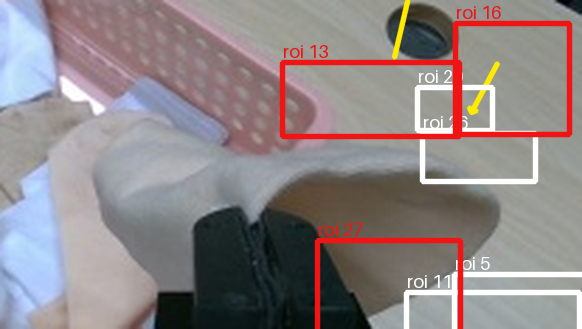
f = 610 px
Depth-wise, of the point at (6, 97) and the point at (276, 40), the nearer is the point at (6, 97).
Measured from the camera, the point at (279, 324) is 0.08 meters away.
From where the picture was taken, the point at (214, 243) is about 0.09 meters away.
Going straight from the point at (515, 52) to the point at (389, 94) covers 0.10 meters.
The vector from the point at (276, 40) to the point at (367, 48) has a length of 0.06 meters.
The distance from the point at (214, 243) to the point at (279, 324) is 0.02 meters.
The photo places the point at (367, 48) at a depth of 0.44 meters.
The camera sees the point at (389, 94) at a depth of 0.42 meters.
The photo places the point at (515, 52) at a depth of 0.45 meters.
